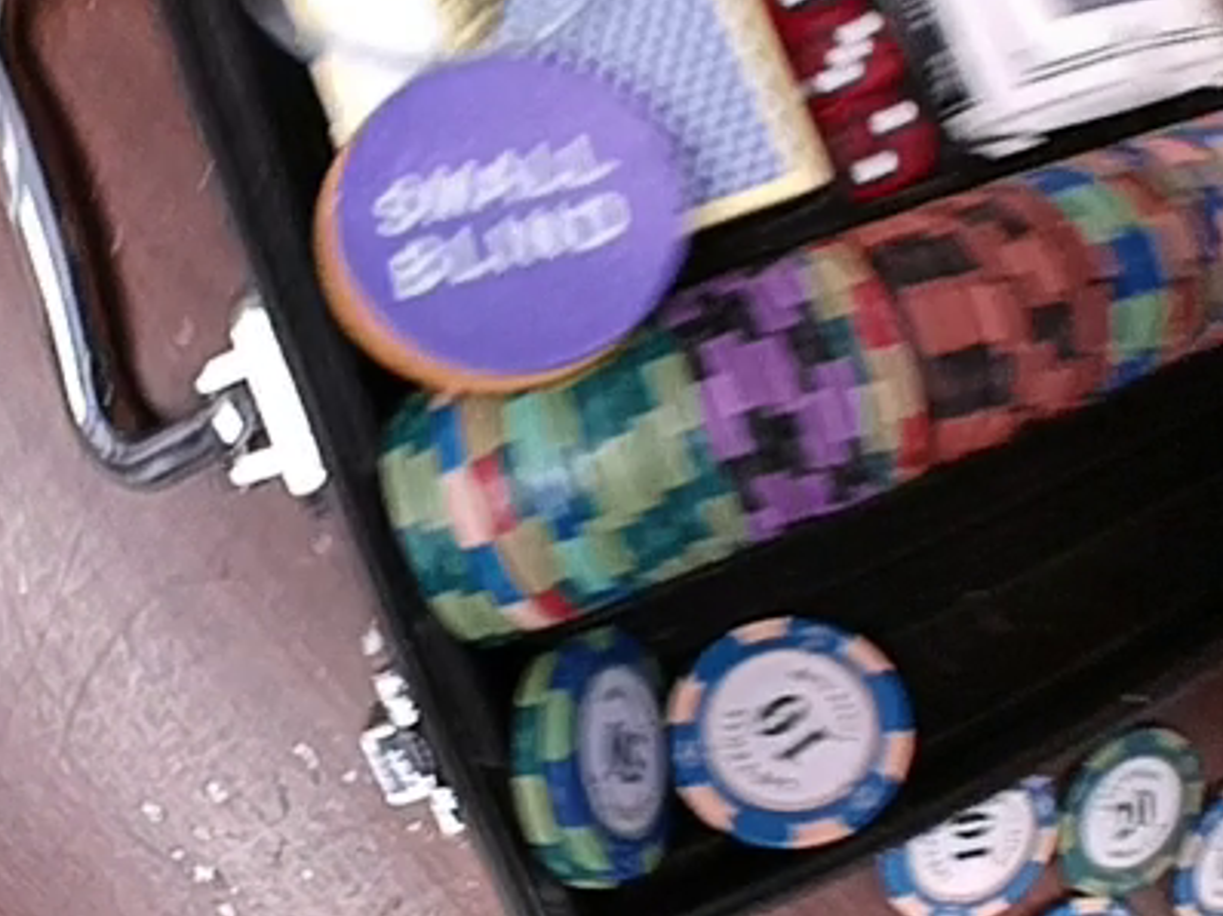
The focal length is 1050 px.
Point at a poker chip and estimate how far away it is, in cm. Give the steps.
Pixel: (788, 714)
Endpoints: (671, 733), (914, 733)
Size in pixels = 914 - 671 = 243 px
Real size: about 4.1 cm
Depth = focal length * real size / size in pixels = 1050 * 4.1 / 243 = 17.7 cm
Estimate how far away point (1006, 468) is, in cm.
18.3
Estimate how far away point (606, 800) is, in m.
0.150
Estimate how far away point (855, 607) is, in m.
0.181
